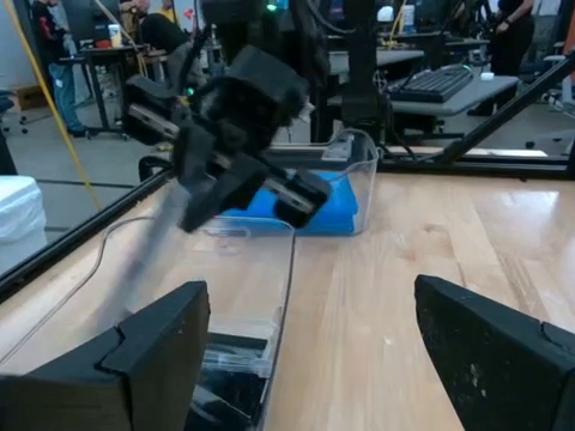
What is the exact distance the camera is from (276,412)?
0.304 metres

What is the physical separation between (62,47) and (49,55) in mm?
173

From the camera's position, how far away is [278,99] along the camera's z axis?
0.293 meters

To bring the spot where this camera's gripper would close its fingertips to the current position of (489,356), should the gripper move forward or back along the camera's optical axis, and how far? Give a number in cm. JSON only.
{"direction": "back", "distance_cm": 3.3}

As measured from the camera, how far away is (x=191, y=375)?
0.089 m

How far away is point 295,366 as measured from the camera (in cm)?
34.5

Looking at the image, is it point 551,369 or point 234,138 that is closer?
point 551,369

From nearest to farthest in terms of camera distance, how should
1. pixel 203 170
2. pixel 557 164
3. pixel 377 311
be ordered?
pixel 203 170, pixel 377 311, pixel 557 164

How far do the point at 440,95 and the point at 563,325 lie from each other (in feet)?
2.494

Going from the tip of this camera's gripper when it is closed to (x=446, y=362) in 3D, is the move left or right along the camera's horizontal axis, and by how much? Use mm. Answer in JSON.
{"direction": "right", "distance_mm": 31}

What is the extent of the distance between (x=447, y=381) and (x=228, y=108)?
25.9cm

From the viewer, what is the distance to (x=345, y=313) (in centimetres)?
40.8

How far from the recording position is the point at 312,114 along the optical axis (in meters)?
1.230

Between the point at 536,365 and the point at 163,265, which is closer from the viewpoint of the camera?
the point at 536,365

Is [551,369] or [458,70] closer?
[551,369]

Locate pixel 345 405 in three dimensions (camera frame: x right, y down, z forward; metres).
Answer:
(0.046, 0.151, 0.308)

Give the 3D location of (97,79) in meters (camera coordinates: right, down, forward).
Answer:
(-2.262, -1.619, 4.513)

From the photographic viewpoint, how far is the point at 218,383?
1.081 feet

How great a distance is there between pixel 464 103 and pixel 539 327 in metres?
1.079

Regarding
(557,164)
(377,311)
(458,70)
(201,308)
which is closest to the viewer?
(201,308)

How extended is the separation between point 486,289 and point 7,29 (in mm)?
6442

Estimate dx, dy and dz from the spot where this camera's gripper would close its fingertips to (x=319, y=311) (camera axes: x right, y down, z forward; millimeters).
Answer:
(27, 82, 302)

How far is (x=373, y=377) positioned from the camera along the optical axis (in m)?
0.331

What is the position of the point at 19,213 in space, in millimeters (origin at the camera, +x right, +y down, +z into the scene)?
(-1138, -8, 1591)

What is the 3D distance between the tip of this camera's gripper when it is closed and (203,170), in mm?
218

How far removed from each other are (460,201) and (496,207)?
0.053 meters

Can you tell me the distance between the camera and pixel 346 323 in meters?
0.393
